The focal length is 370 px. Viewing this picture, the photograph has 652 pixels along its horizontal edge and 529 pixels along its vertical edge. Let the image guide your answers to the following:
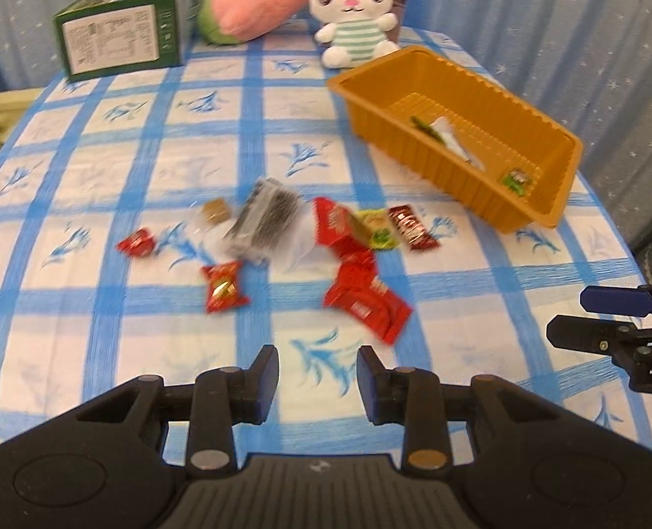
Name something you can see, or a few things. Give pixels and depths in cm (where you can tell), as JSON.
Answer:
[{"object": "orange tray", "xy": [548, 208], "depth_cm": 30.8}, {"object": "white rabbit plush", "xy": [354, 14], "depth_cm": 44.3}, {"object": "pink plush", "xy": [255, 4], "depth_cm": 46.3}, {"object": "clear silver-grey pack", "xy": [262, 222]}, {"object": "green box", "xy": [123, 44], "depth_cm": 42.2}]

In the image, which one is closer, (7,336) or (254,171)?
(7,336)

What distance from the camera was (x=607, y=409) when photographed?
25.0cm

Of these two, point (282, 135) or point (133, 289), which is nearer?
point (133, 289)

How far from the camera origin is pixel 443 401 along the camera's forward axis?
83 millimetres

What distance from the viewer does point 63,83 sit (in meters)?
0.443

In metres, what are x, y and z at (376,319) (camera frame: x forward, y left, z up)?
(0.271, -0.037, -0.041)

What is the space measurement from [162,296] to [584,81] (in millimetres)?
1070

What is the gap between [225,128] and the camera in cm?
39.8

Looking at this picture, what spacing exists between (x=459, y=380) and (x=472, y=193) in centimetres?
18.4

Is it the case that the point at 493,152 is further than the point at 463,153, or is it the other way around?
the point at 493,152

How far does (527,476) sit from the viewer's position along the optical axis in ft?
0.166

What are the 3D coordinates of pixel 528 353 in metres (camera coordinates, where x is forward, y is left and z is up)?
(0.280, -0.175, -0.077)

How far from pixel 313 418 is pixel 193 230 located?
189 mm

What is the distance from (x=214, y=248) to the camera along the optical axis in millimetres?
305

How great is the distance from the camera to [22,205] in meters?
0.302

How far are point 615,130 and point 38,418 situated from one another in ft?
4.455

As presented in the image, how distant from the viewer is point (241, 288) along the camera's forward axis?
0.288 metres
